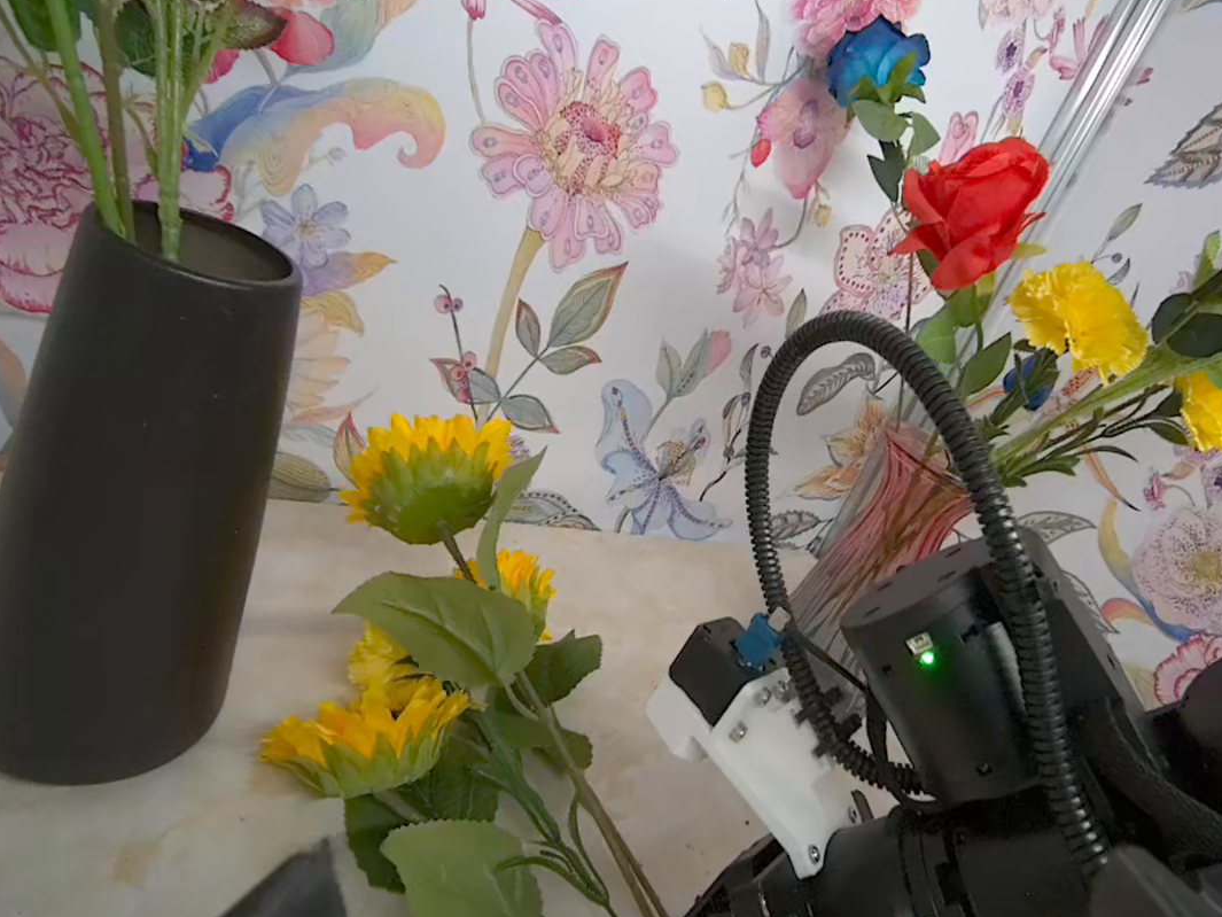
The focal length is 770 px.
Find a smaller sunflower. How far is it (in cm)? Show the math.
Position in the image: (428, 466)
Endpoints: (351, 480), (497, 480)
Apparent size = 497 − 351 = 146 px
Physical size ≈ 7.7 cm
Distance from the camera = focal length × physical size ÷ apparent size = 770 × 7.7 ÷ 146 = 40.6 cm
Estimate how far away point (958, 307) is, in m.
0.463
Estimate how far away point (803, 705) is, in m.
0.270
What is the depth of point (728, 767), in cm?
27.9
